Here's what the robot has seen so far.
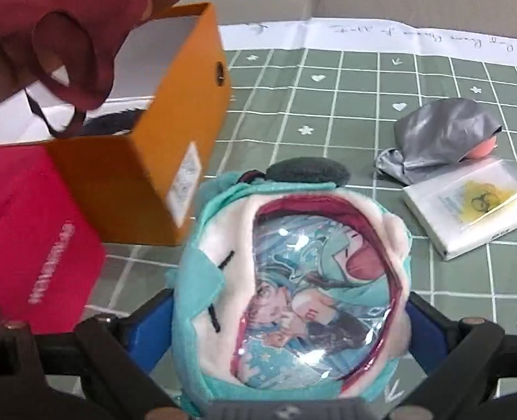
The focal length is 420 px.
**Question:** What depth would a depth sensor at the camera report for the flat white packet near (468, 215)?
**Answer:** 27.7cm

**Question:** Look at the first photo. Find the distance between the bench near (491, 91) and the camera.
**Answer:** 39.9cm

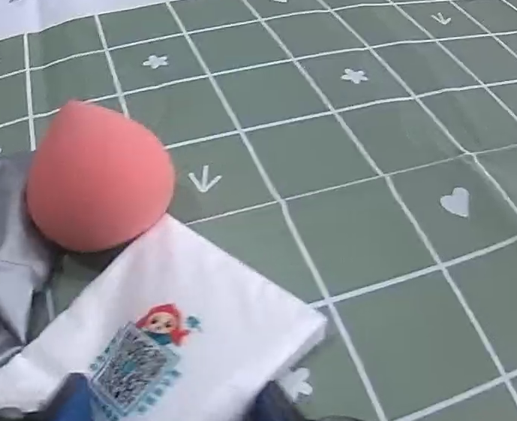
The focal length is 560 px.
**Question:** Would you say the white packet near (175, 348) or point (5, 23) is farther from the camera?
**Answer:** Point (5, 23)

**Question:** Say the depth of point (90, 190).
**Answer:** 17.0cm

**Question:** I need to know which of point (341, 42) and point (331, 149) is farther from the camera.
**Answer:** Point (341, 42)

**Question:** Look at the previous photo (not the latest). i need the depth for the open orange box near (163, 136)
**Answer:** 28.1cm

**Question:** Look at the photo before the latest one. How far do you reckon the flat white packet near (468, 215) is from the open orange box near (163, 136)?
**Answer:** 22.6cm

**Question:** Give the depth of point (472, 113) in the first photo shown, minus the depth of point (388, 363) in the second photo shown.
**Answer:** 13.0cm

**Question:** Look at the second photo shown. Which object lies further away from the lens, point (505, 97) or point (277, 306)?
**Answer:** Point (505, 97)

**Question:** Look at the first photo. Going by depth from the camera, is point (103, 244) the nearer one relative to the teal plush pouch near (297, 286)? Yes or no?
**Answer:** No

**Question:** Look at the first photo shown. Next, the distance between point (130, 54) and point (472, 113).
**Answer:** 34.7cm

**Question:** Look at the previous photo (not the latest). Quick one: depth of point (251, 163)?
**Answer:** 37.1cm

